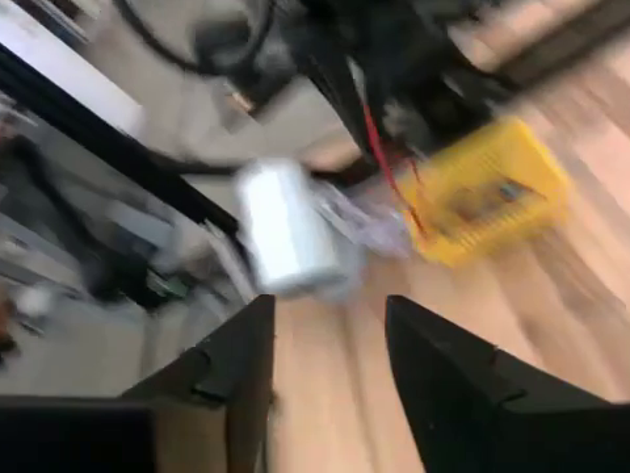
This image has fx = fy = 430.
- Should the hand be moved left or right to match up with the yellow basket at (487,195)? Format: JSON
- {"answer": "right"}
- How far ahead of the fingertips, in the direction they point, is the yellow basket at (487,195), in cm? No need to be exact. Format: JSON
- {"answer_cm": 39}
